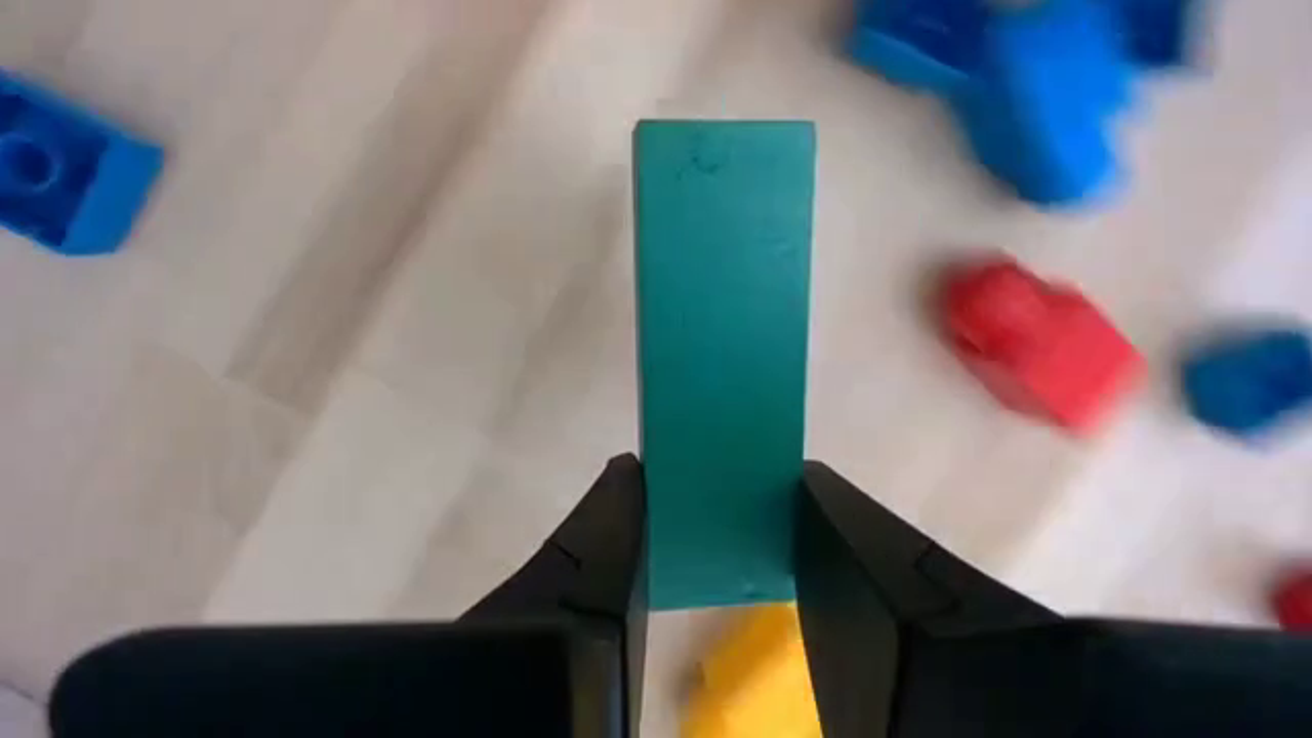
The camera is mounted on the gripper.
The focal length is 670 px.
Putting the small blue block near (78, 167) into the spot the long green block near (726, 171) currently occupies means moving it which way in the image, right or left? right
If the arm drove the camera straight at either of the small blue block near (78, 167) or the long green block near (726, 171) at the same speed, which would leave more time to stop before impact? the small blue block
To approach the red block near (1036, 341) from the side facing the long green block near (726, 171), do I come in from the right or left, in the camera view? left
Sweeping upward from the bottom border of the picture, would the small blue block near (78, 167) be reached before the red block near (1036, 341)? no
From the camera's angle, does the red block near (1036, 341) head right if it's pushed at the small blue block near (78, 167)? no
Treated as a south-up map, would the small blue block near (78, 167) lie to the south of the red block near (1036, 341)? yes
